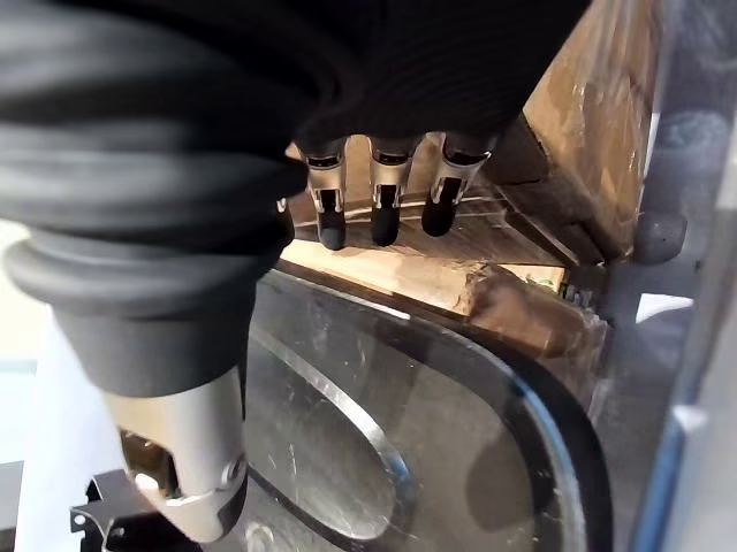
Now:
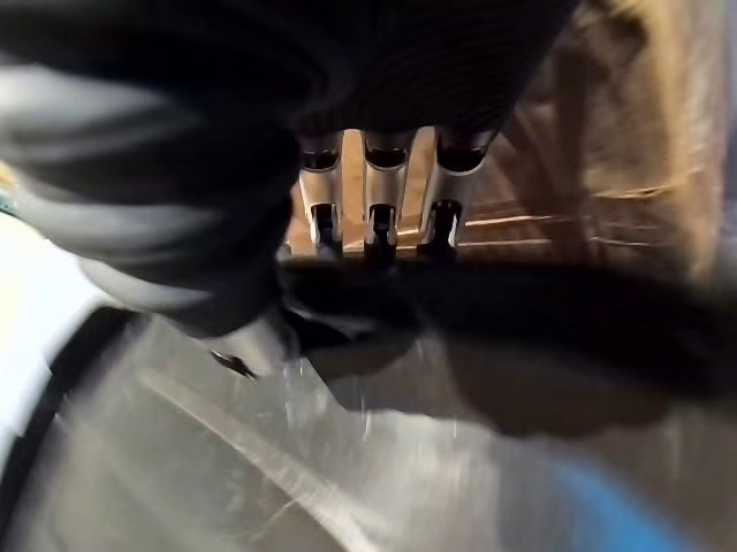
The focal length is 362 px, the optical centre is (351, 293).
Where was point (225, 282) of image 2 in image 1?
on the gripper
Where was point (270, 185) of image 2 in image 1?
on the gripper
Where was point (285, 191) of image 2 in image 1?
on the gripper
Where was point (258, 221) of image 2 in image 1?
on the gripper
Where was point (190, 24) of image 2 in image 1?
on the gripper
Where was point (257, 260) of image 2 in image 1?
on the gripper
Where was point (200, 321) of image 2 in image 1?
on the gripper
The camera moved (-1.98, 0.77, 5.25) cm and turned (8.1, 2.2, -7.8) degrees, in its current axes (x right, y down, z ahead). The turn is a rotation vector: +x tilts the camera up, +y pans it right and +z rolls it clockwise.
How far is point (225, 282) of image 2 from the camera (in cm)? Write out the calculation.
Same point in image 1: it moves with the camera, so can't triangulate
Depth by eye ≈ 7.2 cm
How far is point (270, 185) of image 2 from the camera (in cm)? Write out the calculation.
Same point in image 1: it moves with the camera, so can't triangulate
Depth by eye ≈ 6.2 cm
